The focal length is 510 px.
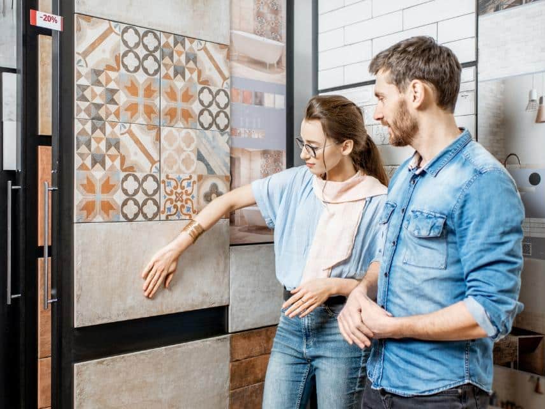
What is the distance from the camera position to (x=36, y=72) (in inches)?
78.7

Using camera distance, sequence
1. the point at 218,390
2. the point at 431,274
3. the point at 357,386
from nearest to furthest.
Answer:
1. the point at 431,274
2. the point at 357,386
3. the point at 218,390

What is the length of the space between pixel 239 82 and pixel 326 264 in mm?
995

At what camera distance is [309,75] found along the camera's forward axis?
2.61m

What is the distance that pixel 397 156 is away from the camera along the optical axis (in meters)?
2.26

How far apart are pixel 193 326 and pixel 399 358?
1088 mm

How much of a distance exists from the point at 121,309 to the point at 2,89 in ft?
3.32

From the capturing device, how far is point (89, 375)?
1.88m

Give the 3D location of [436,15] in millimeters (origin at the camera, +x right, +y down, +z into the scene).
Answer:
(677, -783, 2125)

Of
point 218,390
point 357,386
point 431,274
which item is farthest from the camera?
point 218,390

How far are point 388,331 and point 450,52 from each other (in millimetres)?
732

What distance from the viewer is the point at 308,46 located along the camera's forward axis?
2.60m

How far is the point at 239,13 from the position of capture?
232 centimetres

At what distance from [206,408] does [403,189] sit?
4.57 ft

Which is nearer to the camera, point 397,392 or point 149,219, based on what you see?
point 397,392

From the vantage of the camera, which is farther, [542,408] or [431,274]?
[542,408]

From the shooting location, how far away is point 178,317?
6.99ft

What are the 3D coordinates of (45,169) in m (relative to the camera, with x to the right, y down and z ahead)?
(-0.90, -0.14, 1.96)

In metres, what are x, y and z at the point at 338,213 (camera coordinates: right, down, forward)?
(0.24, 0.03, 1.84)

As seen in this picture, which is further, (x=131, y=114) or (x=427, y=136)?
(x=131, y=114)

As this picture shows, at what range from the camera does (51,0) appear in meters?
1.83

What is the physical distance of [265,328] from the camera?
2.44 metres

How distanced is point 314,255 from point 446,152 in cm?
68
